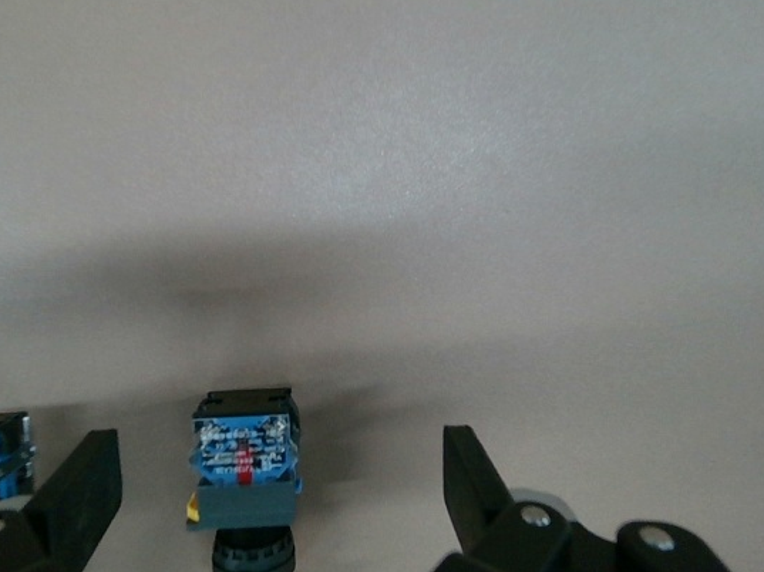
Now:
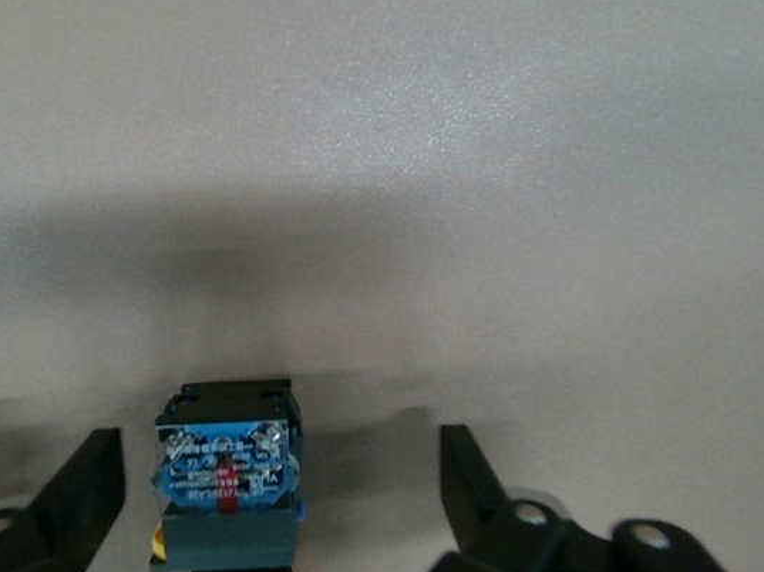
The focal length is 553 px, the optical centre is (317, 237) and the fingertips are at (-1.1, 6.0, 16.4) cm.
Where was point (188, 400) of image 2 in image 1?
[214, 402]
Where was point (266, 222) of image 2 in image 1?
[277, 265]
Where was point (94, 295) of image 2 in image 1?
[142, 323]
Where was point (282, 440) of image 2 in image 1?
[285, 430]
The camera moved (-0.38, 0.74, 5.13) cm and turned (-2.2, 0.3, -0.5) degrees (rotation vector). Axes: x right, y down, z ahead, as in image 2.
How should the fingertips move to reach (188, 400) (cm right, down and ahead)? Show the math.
In image 1: (214, 402)
Lens distortion: small
With the camera's turn undone = (214, 402) rotated by (2.2, -0.3, 0.5) degrees = (211, 378)
Parallax in x = 211 − 188 = 23 px
Pixels from centre = 211 − 317 = -106 px
Depth = (focal length × move right − pixels from centre × move ahead) ÷ parallax = (553 × (-0.38) − (-106) × 5.13) ÷ 23 = (-210.14 − (-543.78)) ÷ 23 = 333.64 ÷ 23 = 14.5 cm
Right of the camera = (x − centre x) × depth ÷ focal length = (188 − 317) × 14.5 ÷ 553 = -3.4 cm
Down from the camera = (y − centre y) × depth ÷ focal length = (400 − 237) × 14.5 ÷ 553 = 4.3 cm
Offset = (right, down, depth) − fingertips = (-3.4, 4.3, 14.5) − (-1.1, 6.0, 16.4) = (-2.3, -1.7, -1.9) cm
Between the fingers? no
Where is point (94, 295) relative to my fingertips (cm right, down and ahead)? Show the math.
In image 1: (142, 323)
Lens distortion: small
With the camera's turn undone = (142, 323) rotated by (2.2, -0.3, 0.5) degrees = (139, 300)
Parallax in x = 139 − 94 = 45 px
Pixels from centre = 139 − 317 = -178 px
Depth = (focal length × move right − pixels from centre × move ahead) ÷ parallax = (553 × (-0.38) − (-178) × 5.13) ÷ 45 = (-210.14 − (-913.14)) ÷ 45 = 703 ÷ 45 = 15.6 cm
Right of the camera = (x − centre x) × depth ÷ focal length = (94 − 317) × 15.6 ÷ 553 = -6.3 cm
Down from the camera = (y − centre y) × depth ÷ focal length = (295 − 237) × 15.6 ÷ 553 = 1.6 cm
Offset = (right, down, depth) − fingertips = (-6.3, 1.6, 15.6) − (-1.1, 6.0, 16.4) = (-5.2, -4.4, -0.8) cm
Between the fingers? no
